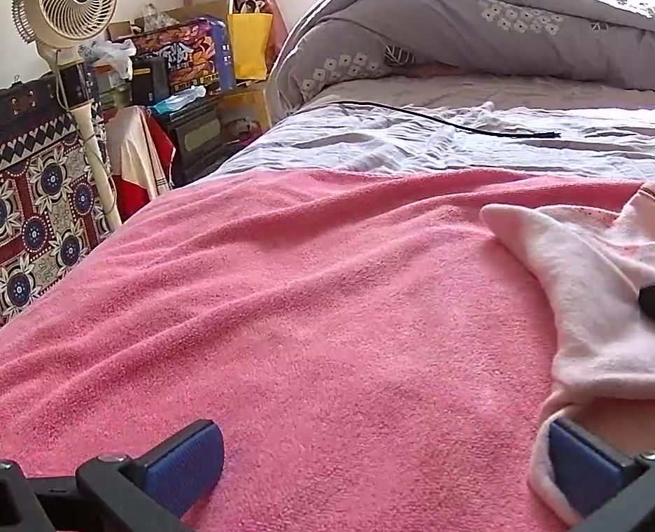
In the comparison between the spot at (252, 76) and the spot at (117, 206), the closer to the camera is the spot at (117, 206).
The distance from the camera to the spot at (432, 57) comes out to 887mm.
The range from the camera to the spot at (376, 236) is 296mm.
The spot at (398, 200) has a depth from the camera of 339mm.
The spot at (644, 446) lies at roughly 131mm from the camera.
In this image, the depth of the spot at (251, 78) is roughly 2104mm.
